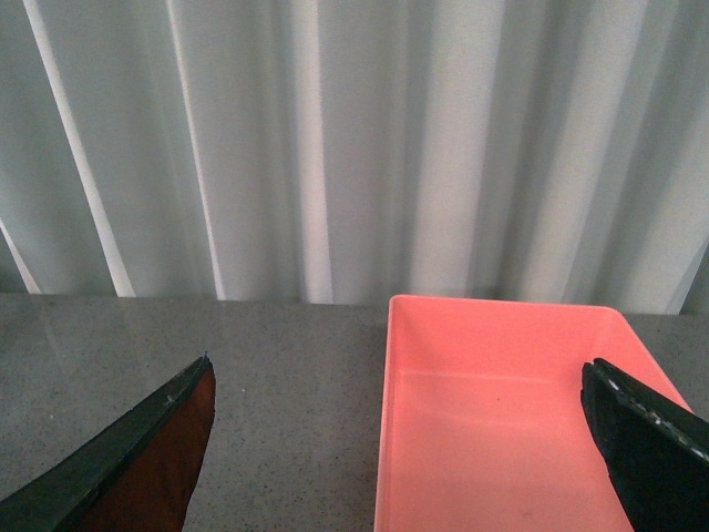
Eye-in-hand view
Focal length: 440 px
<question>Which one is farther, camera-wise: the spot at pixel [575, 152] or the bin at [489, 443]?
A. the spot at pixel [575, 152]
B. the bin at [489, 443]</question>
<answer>A</answer>
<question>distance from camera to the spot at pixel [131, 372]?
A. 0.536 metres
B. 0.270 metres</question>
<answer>A</answer>
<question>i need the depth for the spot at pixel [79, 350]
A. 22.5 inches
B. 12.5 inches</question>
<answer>A</answer>
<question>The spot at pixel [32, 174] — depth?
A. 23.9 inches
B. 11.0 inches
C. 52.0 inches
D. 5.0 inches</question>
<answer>A</answer>
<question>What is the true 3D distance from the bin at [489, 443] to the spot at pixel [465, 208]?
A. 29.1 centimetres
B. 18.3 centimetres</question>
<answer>A</answer>
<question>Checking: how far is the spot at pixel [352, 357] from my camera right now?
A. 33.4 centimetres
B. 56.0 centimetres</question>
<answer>B</answer>
